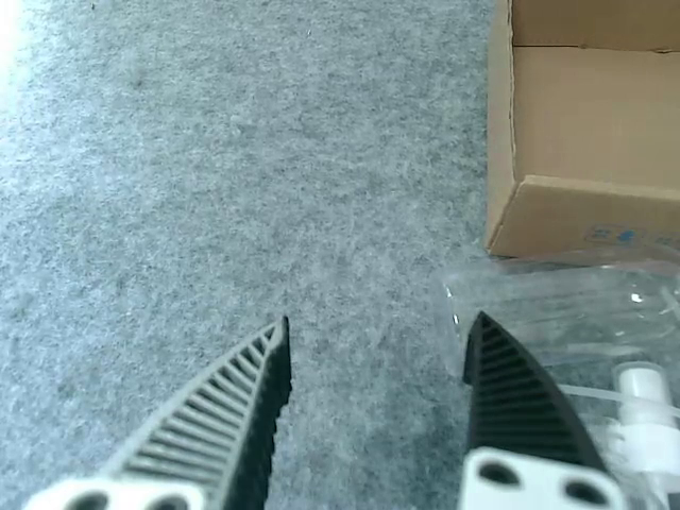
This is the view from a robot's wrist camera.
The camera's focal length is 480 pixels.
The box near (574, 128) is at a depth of 26 cm.
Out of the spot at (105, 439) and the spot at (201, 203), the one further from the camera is the spot at (201, 203).
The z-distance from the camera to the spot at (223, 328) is 22 cm.
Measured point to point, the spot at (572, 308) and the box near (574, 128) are 12 cm apart.
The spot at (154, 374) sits 21 cm from the camera.
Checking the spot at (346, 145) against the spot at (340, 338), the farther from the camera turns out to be the spot at (346, 145).
